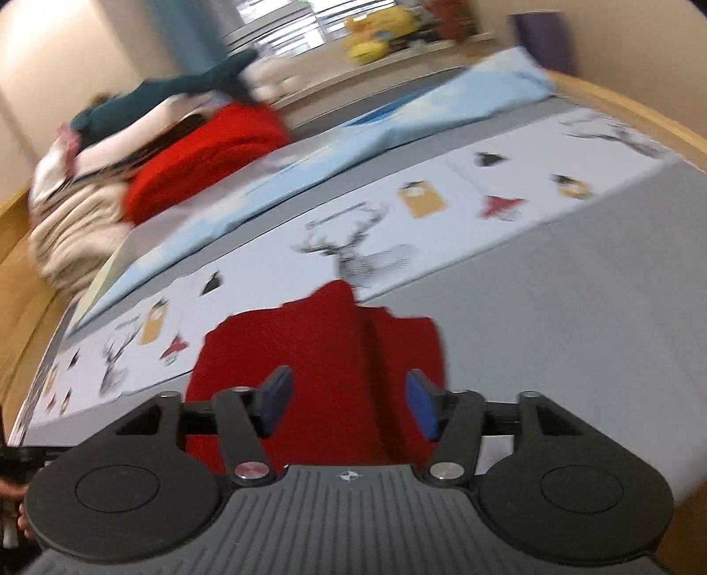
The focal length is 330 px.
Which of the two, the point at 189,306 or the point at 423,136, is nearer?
the point at 189,306

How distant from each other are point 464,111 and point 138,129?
0.964m

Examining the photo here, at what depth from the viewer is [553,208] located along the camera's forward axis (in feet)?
1.262

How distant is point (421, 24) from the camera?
104.5cm

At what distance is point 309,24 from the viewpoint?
157.5 cm

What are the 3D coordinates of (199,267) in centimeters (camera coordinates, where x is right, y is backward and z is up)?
(-34.7, -71.1, 6.6)

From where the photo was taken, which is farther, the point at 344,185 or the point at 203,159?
the point at 203,159

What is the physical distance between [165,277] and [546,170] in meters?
0.877

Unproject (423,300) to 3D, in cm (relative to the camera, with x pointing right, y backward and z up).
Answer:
(8.5, -37.8, -0.6)

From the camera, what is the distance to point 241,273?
0.607 metres

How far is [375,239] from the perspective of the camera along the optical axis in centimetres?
49.9

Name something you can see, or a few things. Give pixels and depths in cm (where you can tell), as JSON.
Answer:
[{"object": "red knitted garment", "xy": [327, 354]}, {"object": "grey bed cover", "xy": [552, 319], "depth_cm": 28.7}]

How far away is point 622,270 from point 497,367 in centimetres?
19.1

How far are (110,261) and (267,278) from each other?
70.6 cm

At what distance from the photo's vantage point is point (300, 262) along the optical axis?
0.544m

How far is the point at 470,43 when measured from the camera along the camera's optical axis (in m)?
1.022

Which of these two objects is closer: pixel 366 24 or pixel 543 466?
pixel 543 466

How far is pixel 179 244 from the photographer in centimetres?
83.3
